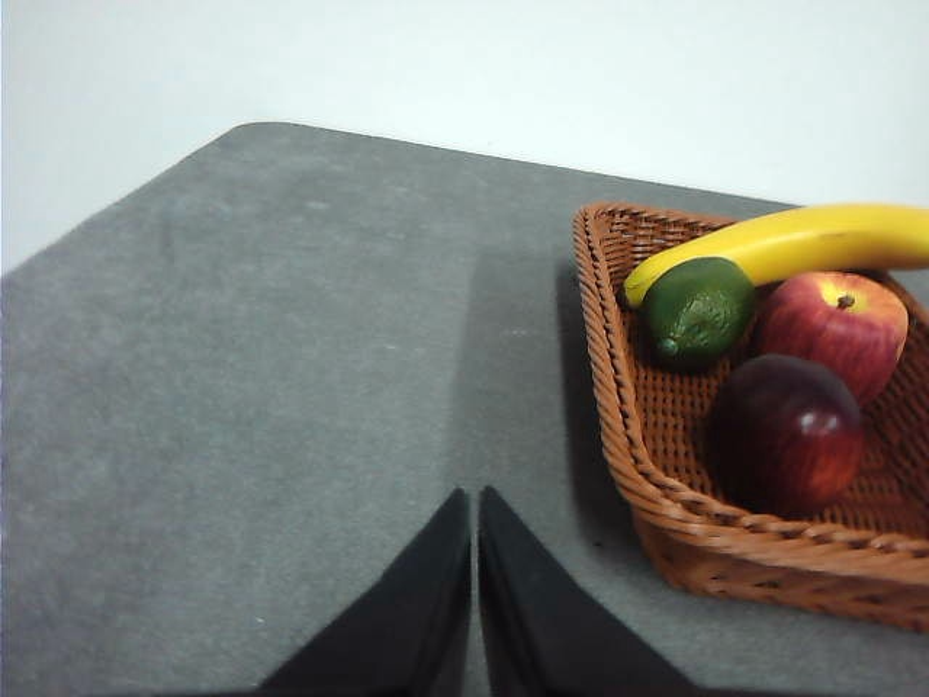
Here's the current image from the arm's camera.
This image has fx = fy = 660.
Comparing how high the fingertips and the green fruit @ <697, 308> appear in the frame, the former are lower.
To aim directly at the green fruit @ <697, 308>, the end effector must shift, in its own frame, down.
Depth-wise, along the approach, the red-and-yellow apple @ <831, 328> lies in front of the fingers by 19 cm.
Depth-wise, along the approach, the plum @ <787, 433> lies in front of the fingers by 13 cm.
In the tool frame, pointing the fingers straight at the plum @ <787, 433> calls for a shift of 12 cm to the right and 5 cm down.
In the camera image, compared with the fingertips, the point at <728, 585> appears lower.
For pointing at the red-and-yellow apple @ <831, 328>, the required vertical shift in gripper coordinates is down.
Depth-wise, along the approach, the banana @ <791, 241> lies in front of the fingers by 29 cm.
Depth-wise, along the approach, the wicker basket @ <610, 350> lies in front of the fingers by 16 cm.
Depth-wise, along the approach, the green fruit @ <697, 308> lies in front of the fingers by 23 cm.
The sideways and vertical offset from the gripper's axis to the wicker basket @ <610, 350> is 6 cm to the right and 3 cm down.
